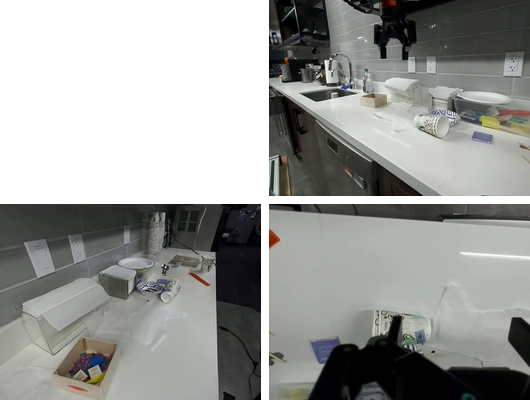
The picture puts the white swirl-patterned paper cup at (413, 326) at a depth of 16.7 inches.
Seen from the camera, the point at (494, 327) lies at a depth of 19.3 inches.
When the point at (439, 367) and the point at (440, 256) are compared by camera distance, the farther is the point at (440, 256).
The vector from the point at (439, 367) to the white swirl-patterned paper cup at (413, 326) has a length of 13.3 inches.
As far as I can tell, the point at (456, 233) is 16.0 inches from the camera.
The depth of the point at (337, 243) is 16.4 inches.
